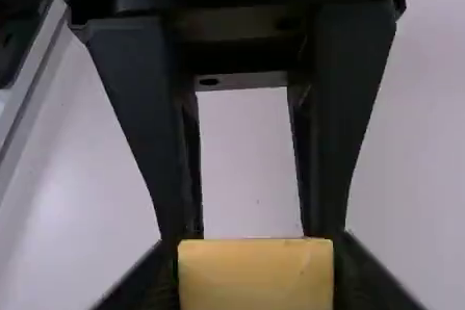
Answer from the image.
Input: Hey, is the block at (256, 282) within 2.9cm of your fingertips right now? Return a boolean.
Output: True
